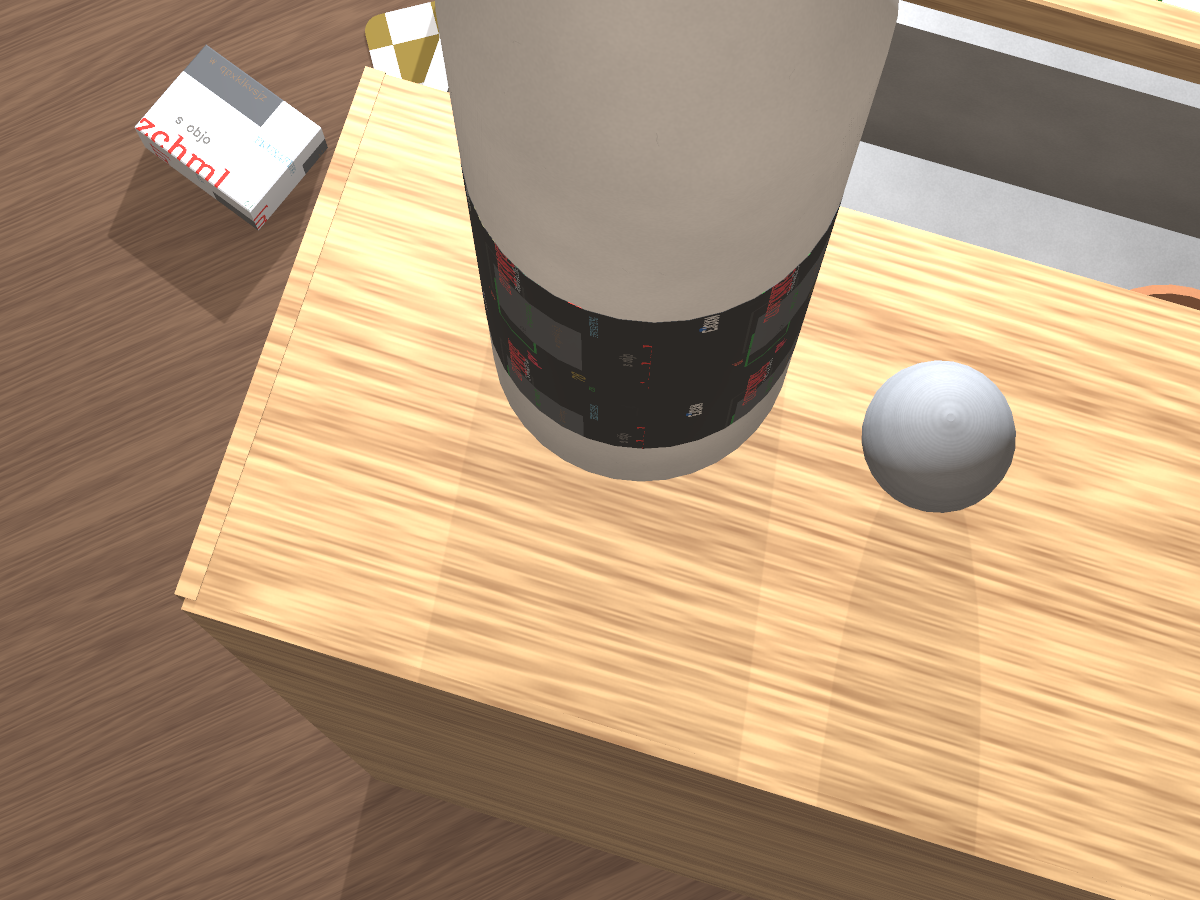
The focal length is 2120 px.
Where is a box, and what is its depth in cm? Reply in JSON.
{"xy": [232, 137], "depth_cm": 119.3}
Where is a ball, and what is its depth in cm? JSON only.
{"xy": [938, 436], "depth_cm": 57.5}
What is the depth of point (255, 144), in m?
1.192
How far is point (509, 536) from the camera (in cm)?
61.1
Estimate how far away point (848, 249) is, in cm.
63.2
